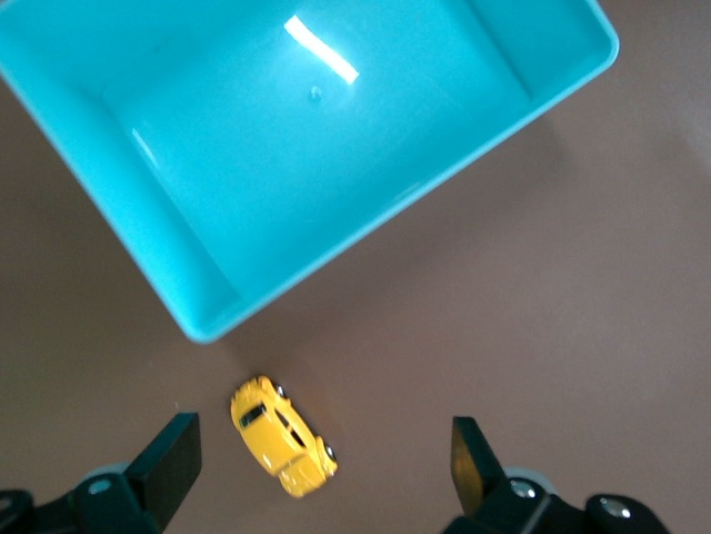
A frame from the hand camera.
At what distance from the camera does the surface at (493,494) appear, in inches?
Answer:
4.1 in.
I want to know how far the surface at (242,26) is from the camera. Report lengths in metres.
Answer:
0.353 m.
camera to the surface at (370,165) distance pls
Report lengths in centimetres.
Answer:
35.7 cm.
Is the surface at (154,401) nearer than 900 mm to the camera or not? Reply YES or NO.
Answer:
YES.
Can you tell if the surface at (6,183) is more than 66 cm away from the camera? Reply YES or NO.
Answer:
NO.
